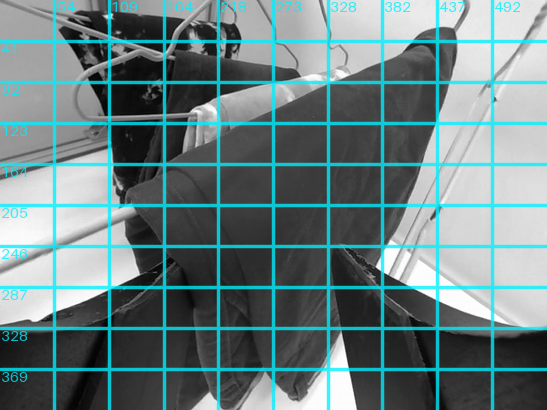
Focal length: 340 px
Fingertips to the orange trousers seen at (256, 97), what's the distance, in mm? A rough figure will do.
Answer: 239
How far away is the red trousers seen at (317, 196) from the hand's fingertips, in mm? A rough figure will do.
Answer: 43
